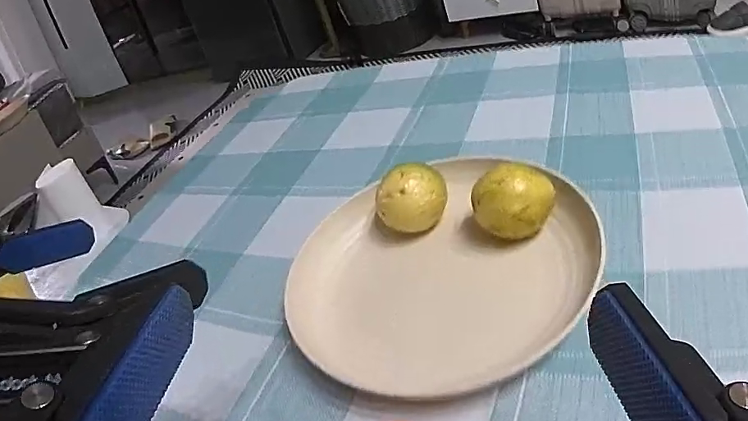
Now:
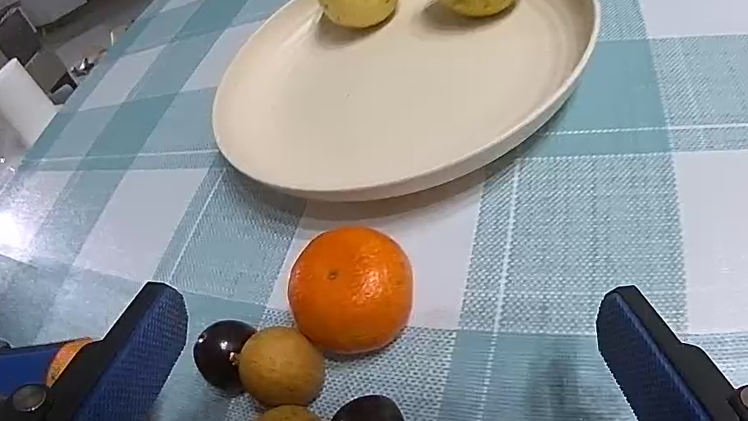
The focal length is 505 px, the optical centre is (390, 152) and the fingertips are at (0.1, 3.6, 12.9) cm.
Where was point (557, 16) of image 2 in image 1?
[572, 248]
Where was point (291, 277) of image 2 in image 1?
out of view
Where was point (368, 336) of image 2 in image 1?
out of view
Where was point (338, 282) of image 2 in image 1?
out of view
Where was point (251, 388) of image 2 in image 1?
out of view
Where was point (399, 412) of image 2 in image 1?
out of view
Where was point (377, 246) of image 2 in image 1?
out of view
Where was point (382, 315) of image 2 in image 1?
out of view
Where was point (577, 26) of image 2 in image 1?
[587, 264]
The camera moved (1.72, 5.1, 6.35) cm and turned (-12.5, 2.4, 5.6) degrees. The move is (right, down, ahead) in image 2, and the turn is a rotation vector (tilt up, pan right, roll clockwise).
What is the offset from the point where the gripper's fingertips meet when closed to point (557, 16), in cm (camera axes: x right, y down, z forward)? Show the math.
Same point in image 1: (572, 248)
Lens distortion: too large to triangulate
Estimated depth ≈ 23.6 cm
Right of the camera ≈ 8.3 cm
Down from the camera ≈ -6.8 cm
From the fingertips = (right, down, depth) − fingertips = (8.3, -6.8, 23.6) − (0.1, 3.6, 12.9) = (8.2, -10.4, 10.7) cm
If I closed now, would that point be between the fingertips? no
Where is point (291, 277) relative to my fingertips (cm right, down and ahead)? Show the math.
Same point in image 1: out of view, so can't triangulate
Estimated depth ≈ 15.7 cm
Right of the camera ≈ -3.2 cm
Down from the camera ≈ 4.0 cm
From the fingertips = (right, down, depth) − fingertips = (-3.2, 4.0, 15.7) − (0.1, 3.6, 12.9) = (-3.3, 0.4, 2.8) cm
If I closed now, would that point be between the fingertips? no
